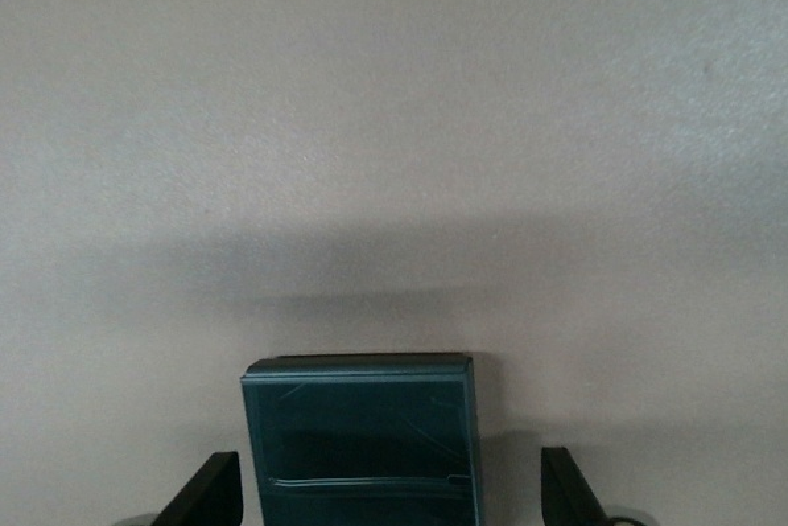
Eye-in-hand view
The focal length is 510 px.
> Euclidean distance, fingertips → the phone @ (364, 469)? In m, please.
about 0.020 m
